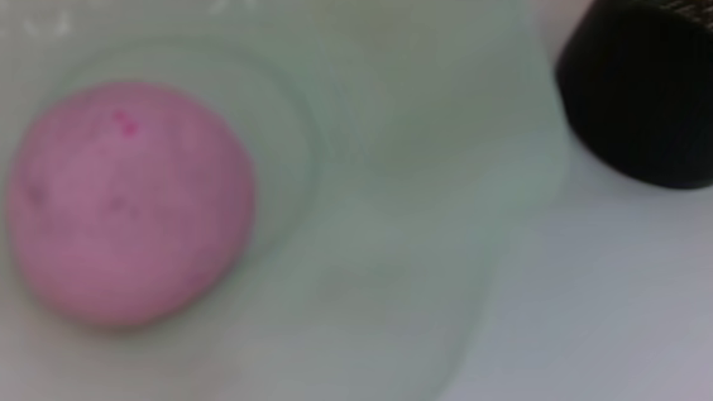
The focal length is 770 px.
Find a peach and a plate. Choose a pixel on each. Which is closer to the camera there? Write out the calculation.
Peach: pixel (127, 204), depth ≈ 19.6 cm
Plate: pixel (411, 81), depth ≈ 26.3 cm
Comparison: 19.6 < 26.3
Closer: peach
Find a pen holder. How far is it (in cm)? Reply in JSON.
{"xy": [683, 81], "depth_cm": 23.5}
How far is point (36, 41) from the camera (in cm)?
26.1
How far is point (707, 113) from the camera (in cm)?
24.1
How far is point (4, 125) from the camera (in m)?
0.25
